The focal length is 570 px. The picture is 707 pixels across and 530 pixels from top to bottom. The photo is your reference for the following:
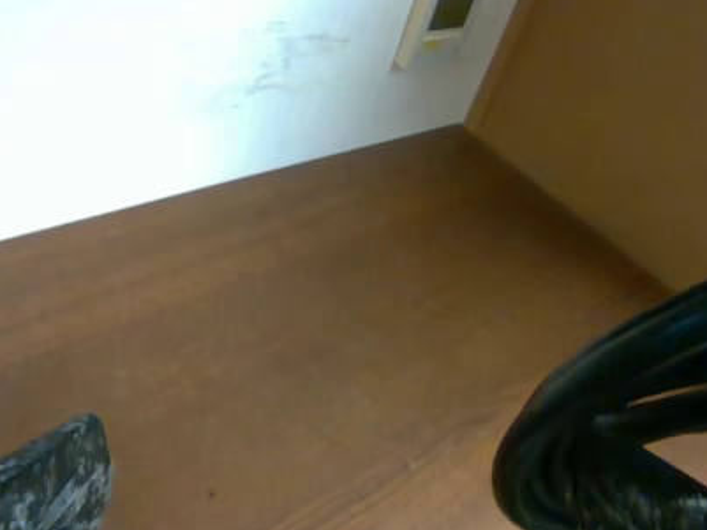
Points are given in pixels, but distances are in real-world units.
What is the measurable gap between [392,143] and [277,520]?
0.605m

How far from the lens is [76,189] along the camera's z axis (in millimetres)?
593

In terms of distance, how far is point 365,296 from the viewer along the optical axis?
2.160ft

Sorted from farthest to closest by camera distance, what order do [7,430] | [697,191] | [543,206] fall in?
[543,206]
[697,191]
[7,430]

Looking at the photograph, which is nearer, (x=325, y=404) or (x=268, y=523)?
(x=268, y=523)

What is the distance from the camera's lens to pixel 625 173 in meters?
0.830

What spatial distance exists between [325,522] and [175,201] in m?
0.402

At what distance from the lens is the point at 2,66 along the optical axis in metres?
0.465

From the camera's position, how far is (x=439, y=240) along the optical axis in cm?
76.5

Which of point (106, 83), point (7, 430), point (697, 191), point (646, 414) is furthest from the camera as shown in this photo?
point (697, 191)

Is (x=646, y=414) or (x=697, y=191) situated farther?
(x=697, y=191)

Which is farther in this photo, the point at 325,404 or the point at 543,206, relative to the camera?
the point at 543,206

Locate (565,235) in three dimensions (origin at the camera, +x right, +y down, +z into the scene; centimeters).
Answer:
(31.7, -4.5, 85.5)

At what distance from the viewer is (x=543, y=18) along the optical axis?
85.2 centimetres

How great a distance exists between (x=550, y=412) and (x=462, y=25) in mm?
815

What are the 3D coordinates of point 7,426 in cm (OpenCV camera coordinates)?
(-27.4, 12.9, 45.5)

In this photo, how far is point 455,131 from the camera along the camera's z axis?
990 mm

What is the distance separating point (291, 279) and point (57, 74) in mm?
305

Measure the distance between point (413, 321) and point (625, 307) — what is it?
32.1cm

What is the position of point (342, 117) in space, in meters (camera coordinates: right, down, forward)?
(-0.014, -0.206, 0.792)

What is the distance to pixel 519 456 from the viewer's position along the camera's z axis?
10.2cm

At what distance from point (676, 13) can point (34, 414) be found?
0.845 meters

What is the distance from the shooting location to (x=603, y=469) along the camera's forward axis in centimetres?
8.7
